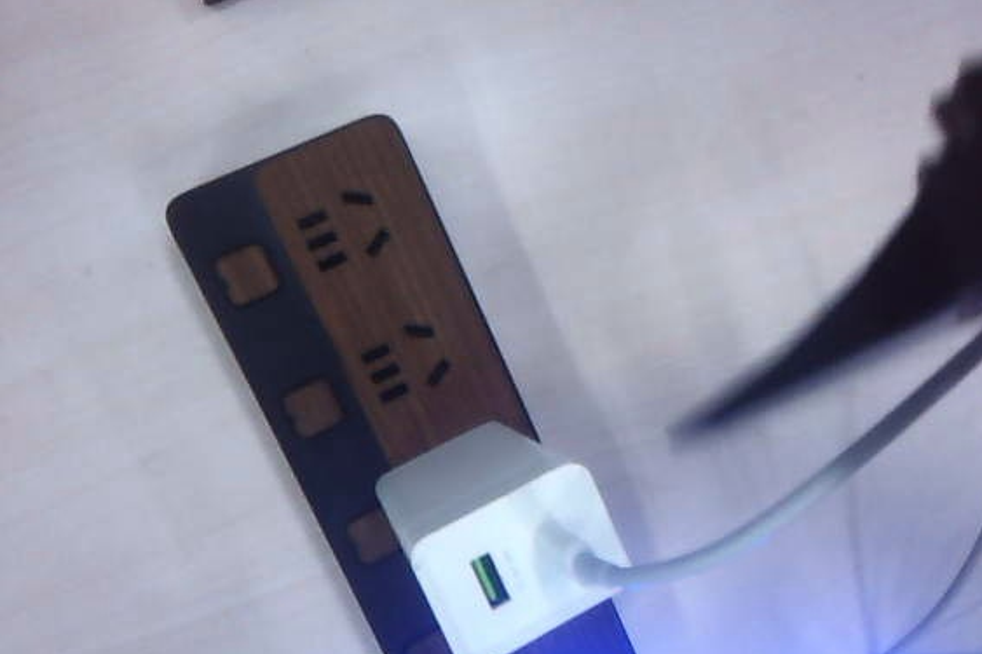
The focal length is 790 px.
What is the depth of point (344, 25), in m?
0.253
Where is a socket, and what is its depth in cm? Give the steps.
Location: (318, 252)
Edges: (308, 496), (517, 392)
Span in pixels = sqrt((517 - 308)^2 + (496 - 392)^2) = 233 px
Actual span ≈ 6.9 cm
Distance from the camera = focal length * actual span / span in pixels = 790 * 6.9 / 233 = 23.4 cm
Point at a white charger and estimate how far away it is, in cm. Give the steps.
Location: (492, 517)
Edges: (418, 578), (597, 488)
Span in pixels = sqrt((597 - 418)^2 + (578 - 488)^2) = 200 px
Actual span ≈ 4.4 cm
Distance from the camera = focal length * actual span / span in pixels = 790 * 4.4 / 200 = 17.4 cm
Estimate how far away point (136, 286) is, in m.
0.245
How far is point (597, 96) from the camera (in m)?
0.272
